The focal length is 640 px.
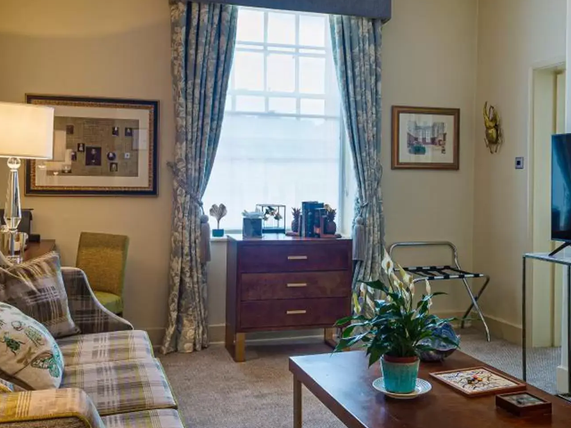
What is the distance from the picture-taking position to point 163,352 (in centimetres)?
458

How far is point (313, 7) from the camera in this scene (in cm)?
477

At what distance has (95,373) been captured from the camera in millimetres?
2480

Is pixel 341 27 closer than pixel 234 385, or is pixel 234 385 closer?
pixel 234 385

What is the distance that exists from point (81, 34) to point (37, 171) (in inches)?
39.7

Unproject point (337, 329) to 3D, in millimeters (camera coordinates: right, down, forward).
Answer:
(373, 813, 4585)

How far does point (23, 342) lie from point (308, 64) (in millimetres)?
3525

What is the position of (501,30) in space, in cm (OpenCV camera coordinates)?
(171, -146, 501)

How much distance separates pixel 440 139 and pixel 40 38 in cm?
316

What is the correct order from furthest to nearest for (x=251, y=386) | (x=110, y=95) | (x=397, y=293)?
(x=110, y=95) > (x=251, y=386) > (x=397, y=293)

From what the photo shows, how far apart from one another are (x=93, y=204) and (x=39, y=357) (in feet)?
8.30

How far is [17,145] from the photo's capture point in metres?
3.01

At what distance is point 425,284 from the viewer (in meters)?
5.05

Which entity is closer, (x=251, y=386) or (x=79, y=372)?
(x=79, y=372)

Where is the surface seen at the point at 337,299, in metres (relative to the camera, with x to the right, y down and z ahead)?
(0.38, 0.61, 4.66)

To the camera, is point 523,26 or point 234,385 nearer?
point 234,385

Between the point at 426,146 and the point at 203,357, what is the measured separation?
2.44m

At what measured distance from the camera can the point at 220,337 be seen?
16.1 feet

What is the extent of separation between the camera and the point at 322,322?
460cm

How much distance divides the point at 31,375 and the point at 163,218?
266 centimetres

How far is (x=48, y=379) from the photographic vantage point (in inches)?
82.2

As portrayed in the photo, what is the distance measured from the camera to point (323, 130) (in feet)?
16.9

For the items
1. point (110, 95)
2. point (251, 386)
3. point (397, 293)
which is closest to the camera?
point (397, 293)
